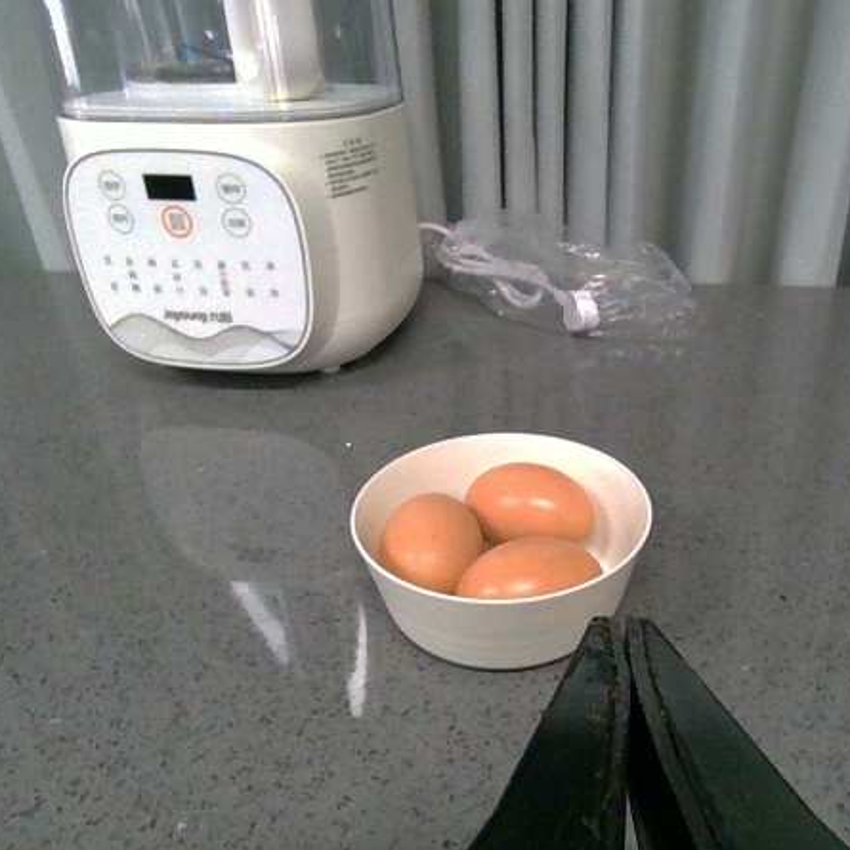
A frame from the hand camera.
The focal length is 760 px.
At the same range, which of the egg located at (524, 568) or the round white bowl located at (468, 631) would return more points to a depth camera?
the round white bowl
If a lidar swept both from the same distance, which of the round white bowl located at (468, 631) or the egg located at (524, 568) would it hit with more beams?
the round white bowl
